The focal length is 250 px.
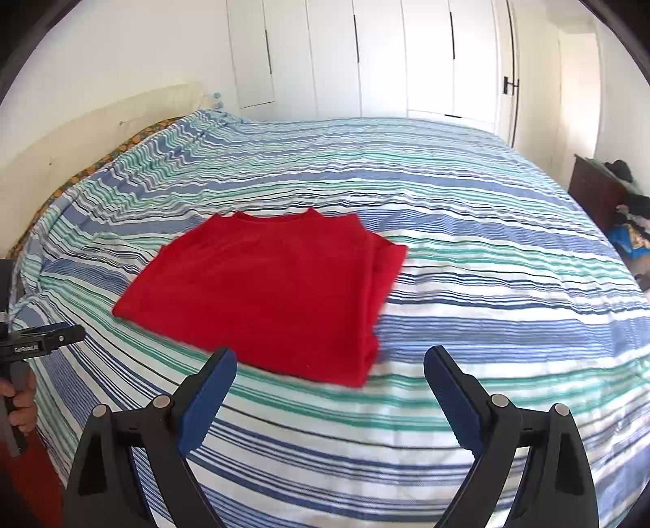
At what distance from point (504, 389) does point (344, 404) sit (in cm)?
14.0

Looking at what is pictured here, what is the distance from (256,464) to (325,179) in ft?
1.681

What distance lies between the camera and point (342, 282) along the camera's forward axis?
0.890 feet

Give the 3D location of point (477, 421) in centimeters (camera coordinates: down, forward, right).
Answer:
(4.3, 5.6, 4.5)

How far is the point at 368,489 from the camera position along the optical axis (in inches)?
4.89

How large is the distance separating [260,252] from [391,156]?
1.579 ft

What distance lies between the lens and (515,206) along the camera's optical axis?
15.08 inches

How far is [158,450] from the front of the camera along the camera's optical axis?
0.042 metres

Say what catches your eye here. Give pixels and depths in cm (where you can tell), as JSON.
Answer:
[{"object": "dark wooden cabinet", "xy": [592, 194]}, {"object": "folded red knitted sweater", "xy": [267, 291], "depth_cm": 27.0}]

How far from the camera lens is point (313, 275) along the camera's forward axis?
28.6 cm

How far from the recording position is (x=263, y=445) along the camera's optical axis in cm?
15.3

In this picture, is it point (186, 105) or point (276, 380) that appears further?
point (186, 105)

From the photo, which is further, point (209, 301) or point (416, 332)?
point (209, 301)

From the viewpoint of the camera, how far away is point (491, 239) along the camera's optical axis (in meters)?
0.308

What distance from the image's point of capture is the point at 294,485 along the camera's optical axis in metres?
0.129

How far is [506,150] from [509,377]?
102.2cm

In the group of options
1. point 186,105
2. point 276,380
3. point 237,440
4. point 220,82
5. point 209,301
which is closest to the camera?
point 237,440

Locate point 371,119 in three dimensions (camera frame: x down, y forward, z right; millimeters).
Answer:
(-871, 1160, 236)
